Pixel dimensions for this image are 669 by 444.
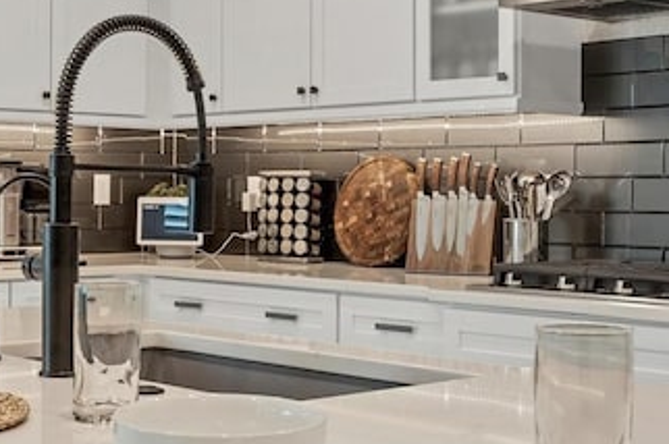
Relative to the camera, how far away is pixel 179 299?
4626mm

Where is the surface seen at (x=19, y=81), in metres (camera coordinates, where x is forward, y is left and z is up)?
(4.73, 1.08, 0.48)

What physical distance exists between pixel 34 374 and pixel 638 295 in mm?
1873

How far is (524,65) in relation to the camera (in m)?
4.04

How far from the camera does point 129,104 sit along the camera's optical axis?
5.05 m

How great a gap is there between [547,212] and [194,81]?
8.38 feet

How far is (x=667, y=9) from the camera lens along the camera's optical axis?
12.9 ft

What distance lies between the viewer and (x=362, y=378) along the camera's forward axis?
2.11 m

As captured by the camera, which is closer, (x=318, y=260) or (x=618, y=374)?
(x=618, y=374)

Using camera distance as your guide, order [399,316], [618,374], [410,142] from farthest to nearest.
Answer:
[410,142] → [399,316] → [618,374]

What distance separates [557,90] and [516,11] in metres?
0.28

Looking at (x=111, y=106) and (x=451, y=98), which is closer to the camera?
(x=451, y=98)

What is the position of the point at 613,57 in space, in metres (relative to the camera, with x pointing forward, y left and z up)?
(4.17, -0.82, 0.49)

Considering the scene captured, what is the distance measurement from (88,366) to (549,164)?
299 cm

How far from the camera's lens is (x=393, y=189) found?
15.1 feet

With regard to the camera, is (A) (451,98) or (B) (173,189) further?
(B) (173,189)

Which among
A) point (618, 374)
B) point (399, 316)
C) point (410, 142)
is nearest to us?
point (618, 374)

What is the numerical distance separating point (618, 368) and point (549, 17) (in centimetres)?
318

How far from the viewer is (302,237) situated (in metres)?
4.84

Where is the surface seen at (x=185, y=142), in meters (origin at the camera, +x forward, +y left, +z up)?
(5.61, 0.60, 0.32)

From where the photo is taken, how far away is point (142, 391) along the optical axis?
174 cm

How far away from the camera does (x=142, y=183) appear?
5.65m

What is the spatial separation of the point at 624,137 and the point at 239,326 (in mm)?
1307
